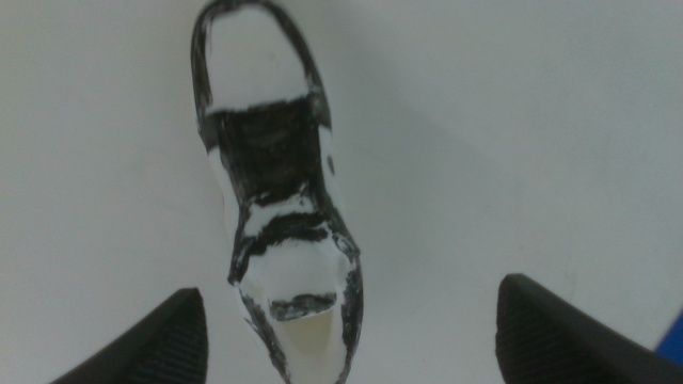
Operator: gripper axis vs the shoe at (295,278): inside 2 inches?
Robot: yes
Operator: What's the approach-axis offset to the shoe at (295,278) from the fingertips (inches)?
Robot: ~1.5 inches
